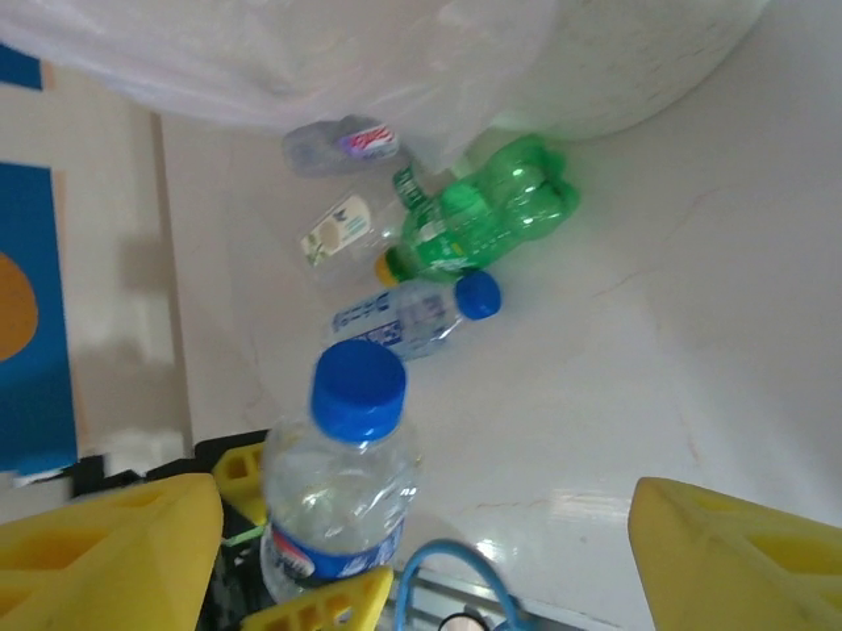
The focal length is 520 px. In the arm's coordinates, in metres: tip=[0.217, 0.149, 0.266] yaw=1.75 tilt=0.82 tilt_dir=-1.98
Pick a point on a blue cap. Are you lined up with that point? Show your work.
Blue cap: at (361, 377)
Spot straight below the gripper: (729, 361)
Gap right in the picture ≈ -0.057 m
Gap up in the picture ≈ 0.011 m (as if seen from straight overhead; perspective puts the point's pixel below the landing spot)
Picture right, in the arm's axes = (cos(yaw), sin(yaw)) = (cos(1.75), sin(1.75)) = (-0.178, 0.984)
Picture up, in the arm's axes = (-sin(yaw), cos(yaw)) = (-0.984, -0.178)
Move = gap right * picture right + gap up * picture up = -0.057 * (-0.178, 0.984) + 0.011 * (-0.984, -0.178) = (-0.001, -0.058) m
Goal = tip + move = (0.217, 0.149) + (-0.001, -0.058) = (0.216, 0.091) m
Length of the move = sqrt((-0.001)^2 + (-0.058)^2) = 0.058 m
Lined up (within 0.02 m)? 0.058 >= 0.02, so no
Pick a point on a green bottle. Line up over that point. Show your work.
Green bottle: at (513, 203)
Spot straight below the gripper: (729, 361)
Gap right in the picture ≈ -0.105 m
Gap up in the picture ≈ 0.090 m
Picture right, in the arm's axes = (cos(yaw), sin(yaw)) = (cos(1.75), sin(1.75)) = (-0.178, 0.984)
Picture up, in the arm's axes = (-sin(yaw), cos(yaw)) = (-0.984, -0.178)
Move = gap right * picture right + gap up * picture up = -0.105 * (-0.178, 0.984) + 0.090 * (-0.984, -0.178) = (-0.070, -0.119) m
Goal = tip + move = (0.217, 0.149) + (-0.070, -0.119) = (0.147, 0.030) m
Length of the move = sqrt((-0.070)^2 + (-0.119)^2) = 0.138 m
Lined up before the move (within 0.02 m)? 0.138 >= 0.02, so no
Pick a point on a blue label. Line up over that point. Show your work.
Blue label: at (303, 561)
Spot straight below the gripper: (729, 361)
Gap right in the picture ≈ -0.098 m
Gap up in the picture ≈ -0.065 m
Picture right, in the arm's axes = (cos(yaw), sin(yaw)) = (cos(1.75), sin(1.75)) = (-0.178, 0.984)
Picture up, in the arm's axes = (-sin(yaw), cos(yaw)) = (-0.984, -0.178)
Move = gap right * picture right + gap up * picture up = -0.098 * (-0.178, 0.984) + (-0.065) * (-0.984, -0.178) = (0.081, -0.085) m
Goal = tip + move = (0.217, 0.149) + (0.081, -0.085) = (0.298, 0.064) m
Length of the move = sqrt(0.081^2 + (-0.085)^2) = 0.117 m
Lined up before the move (within 0.02 m)? 0.117 >= 0.02, so no
